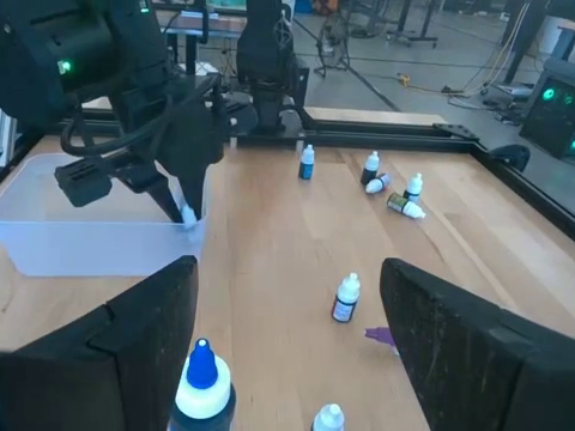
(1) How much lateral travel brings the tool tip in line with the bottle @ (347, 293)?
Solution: right 2.6 in
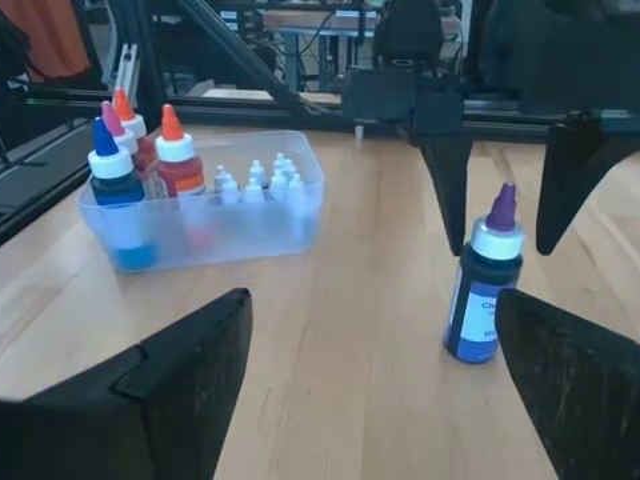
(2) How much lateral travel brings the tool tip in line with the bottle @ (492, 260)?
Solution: right 2.9 in
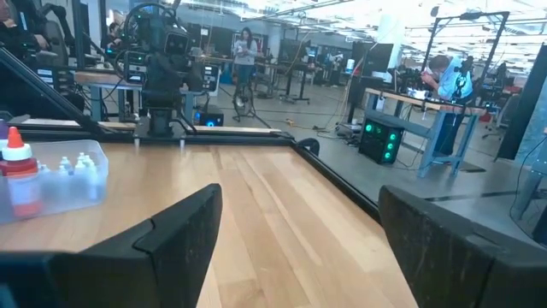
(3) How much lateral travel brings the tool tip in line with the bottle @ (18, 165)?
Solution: left 13.0 in
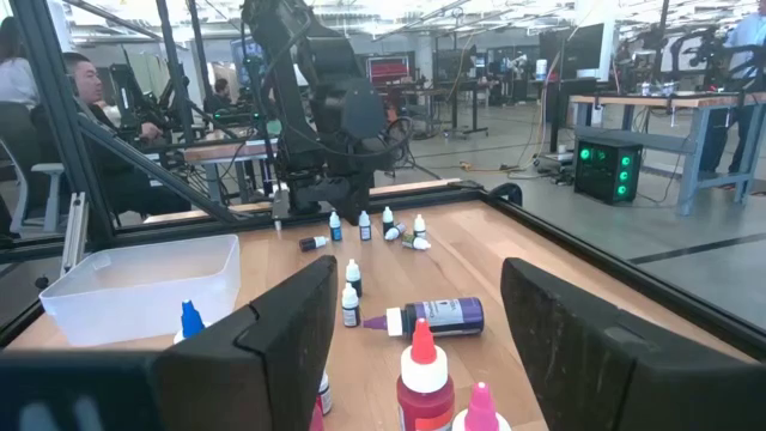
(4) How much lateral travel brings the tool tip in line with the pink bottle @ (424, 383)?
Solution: right 0.5 in
